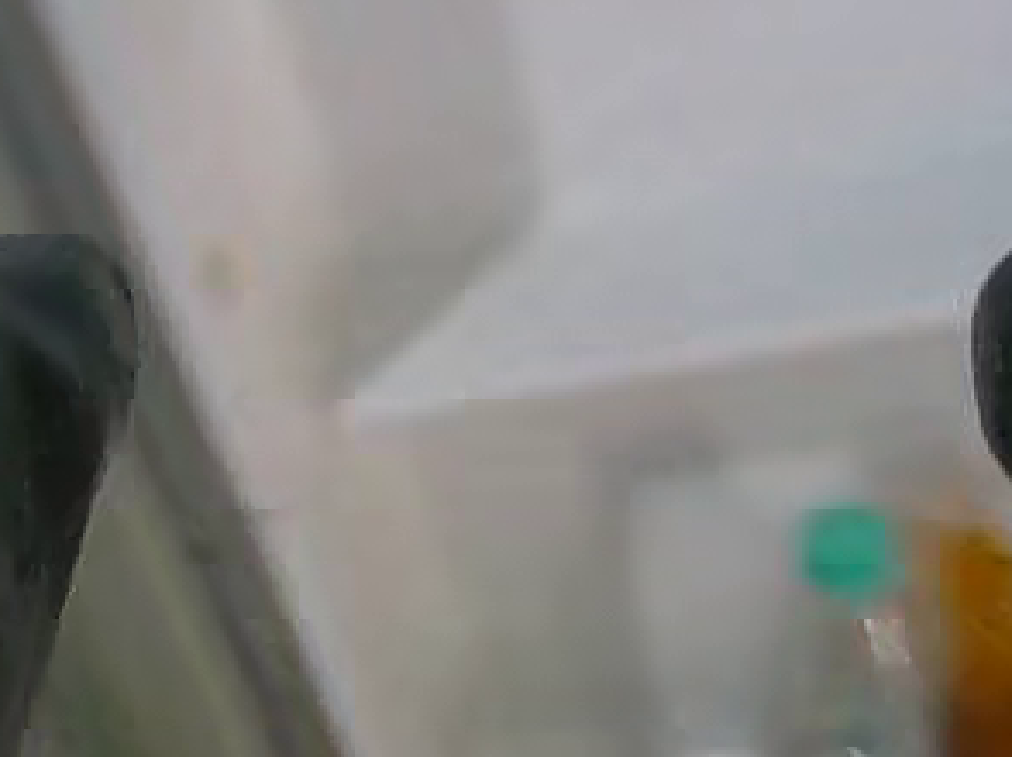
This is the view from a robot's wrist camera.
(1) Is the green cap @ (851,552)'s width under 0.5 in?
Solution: no
